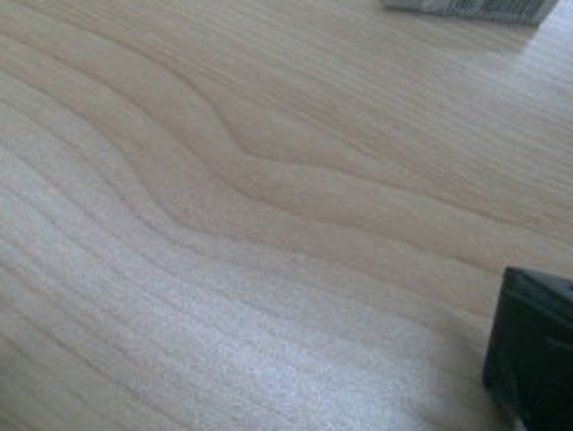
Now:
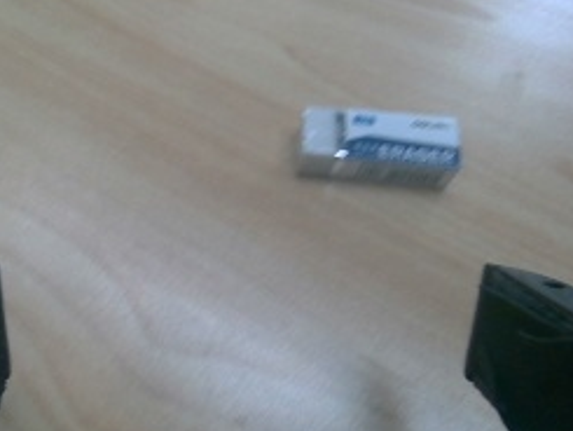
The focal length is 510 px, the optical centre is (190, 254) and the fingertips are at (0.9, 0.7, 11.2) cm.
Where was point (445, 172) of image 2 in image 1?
[546, 0]
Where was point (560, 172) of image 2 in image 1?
out of view
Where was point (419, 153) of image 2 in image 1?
out of view
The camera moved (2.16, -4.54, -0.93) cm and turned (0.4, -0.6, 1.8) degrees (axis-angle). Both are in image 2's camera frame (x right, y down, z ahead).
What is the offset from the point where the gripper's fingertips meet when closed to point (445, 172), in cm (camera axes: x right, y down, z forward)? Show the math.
Same point in image 1: (546, 0)
Lens distortion: small
Without the rotation = (546, 0) rotated by (-0.4, 0.6, -1.8) degrees = (545, -9)
Disparity in y = -9 - 172 = -181 px
Pixels from centre = -9 - 254 = -263 px
Depth = (focal length × move down - pixels from centre × move ahead) / disparity = (510 × (-4.54) - (-263) × (-0.93)) / (-181) = (-2315.4 - 244.59) / (-181) = -2559.99 / (-181) = 14.1 cm
Right of the camera = (x - centre x) × depth / focal length = (445 - 190) × 14.1 / 510 = 7.0 cm
Down from the camera = (y - centre y) × depth / focal length = (172 - 254) × 14.1 / 510 = -2.3 cm
From the fingertips = (right, down, depth) - fingertips = (7.0, -2.3, 14.1) - (0.9, 0.7, 11.2) = (6.1, -3.0, 2.9) cm
Between the fingers? no
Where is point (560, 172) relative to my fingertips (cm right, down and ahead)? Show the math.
Same point in image 1: out of view, so can't triangulate
Depth ≈ 14.8 cm
Right of the camera = (x - centre x) × depth / focal length = (560 - 190) × 14.8 / 510 = 10.7 cm
Down from the camera = (y - centre y) × depth / focal length = (172 - 254) × 14.8 / 510 = -2.4 cm
From the fingertips = (right, down, depth) - fingertips = (10.7, -2.4, 14.8) - (0.9, 0.7, 11.2) = (9.8, -3.1, 3.6) cm
Between the fingers? no
